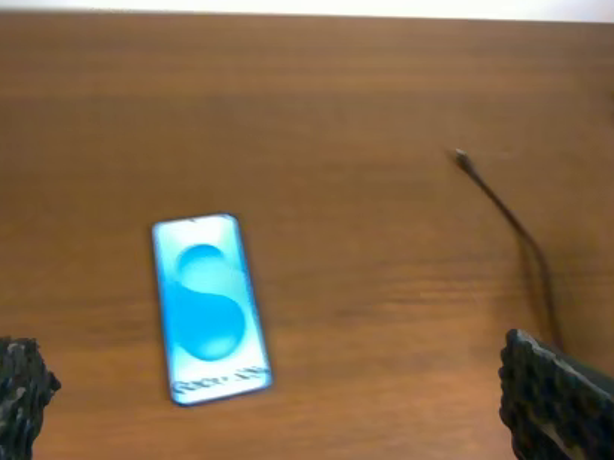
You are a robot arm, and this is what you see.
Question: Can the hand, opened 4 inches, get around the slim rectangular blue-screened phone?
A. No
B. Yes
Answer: B

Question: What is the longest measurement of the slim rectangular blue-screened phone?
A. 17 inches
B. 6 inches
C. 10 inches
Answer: B

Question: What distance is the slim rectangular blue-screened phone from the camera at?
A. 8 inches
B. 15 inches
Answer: B

